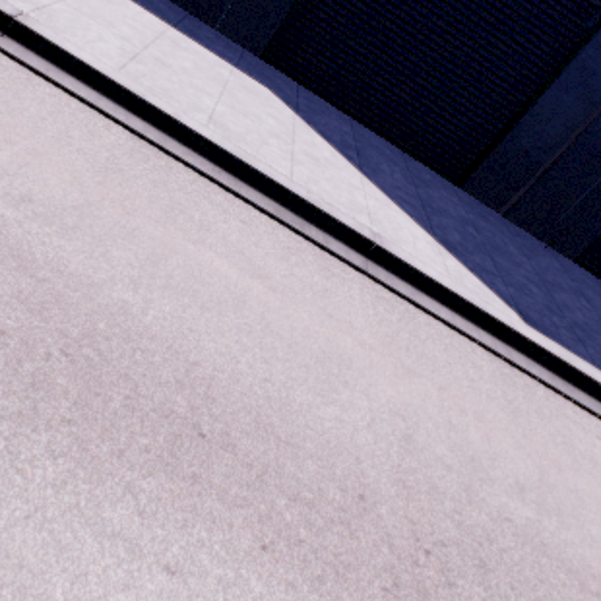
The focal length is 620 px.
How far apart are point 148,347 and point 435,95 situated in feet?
32.9

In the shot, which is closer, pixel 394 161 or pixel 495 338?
pixel 495 338

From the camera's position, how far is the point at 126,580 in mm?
3162

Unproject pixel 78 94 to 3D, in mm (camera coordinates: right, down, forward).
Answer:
(-2444, -2271, 6311)

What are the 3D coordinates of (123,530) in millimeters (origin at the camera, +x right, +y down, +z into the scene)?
(-931, 1151, 3322)

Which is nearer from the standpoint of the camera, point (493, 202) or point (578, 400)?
point (578, 400)

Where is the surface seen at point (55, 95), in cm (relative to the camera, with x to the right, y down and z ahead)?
(-262, -218, 610)

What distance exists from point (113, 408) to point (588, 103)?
11.6 m

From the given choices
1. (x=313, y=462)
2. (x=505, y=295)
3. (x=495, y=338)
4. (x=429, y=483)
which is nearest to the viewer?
(x=313, y=462)

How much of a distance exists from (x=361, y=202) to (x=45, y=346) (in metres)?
5.66

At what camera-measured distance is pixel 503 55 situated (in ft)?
39.5

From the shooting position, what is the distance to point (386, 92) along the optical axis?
12.4 m

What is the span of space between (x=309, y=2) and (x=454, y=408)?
8.46m

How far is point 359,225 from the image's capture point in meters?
7.83

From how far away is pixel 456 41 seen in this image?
11.9 meters

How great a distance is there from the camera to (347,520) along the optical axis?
14.6 ft

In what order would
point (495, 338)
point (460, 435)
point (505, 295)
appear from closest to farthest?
point (460, 435) → point (495, 338) → point (505, 295)

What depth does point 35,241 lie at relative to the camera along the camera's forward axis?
14.3 feet

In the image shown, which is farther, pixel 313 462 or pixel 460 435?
pixel 460 435

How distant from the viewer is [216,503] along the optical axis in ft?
12.6

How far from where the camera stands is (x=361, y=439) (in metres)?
5.19

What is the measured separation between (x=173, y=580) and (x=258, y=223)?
418cm

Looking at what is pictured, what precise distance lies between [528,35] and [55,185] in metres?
10.2
